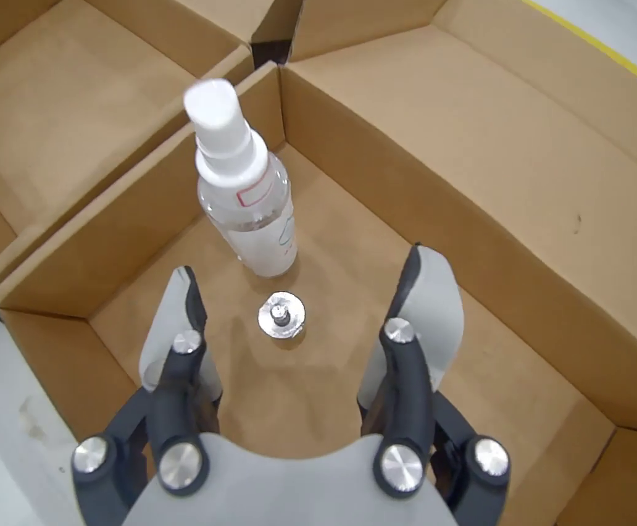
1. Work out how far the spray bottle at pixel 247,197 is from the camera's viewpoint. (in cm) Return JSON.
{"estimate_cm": 10.8}
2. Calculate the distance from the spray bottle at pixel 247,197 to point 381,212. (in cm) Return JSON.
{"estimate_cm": 13.1}
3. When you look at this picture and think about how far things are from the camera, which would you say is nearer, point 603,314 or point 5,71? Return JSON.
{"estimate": "point 603,314"}
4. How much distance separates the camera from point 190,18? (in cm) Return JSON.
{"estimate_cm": 20.0}
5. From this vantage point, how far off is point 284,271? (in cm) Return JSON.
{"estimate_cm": 19.9}
